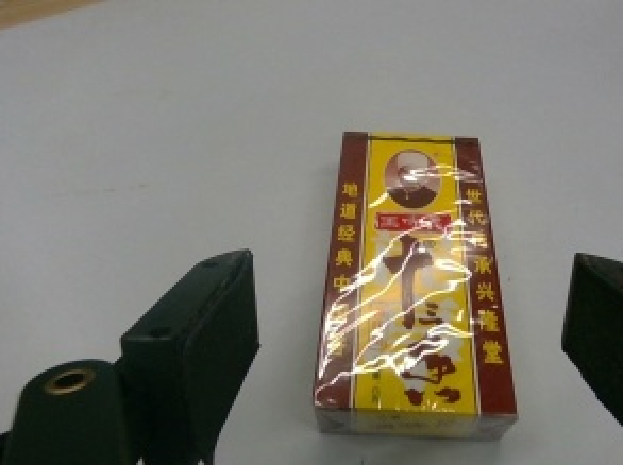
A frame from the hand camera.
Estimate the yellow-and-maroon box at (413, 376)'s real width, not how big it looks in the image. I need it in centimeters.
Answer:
Around 5.7 centimeters.
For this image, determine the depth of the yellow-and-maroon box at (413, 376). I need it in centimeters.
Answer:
Around 13.4 centimeters.
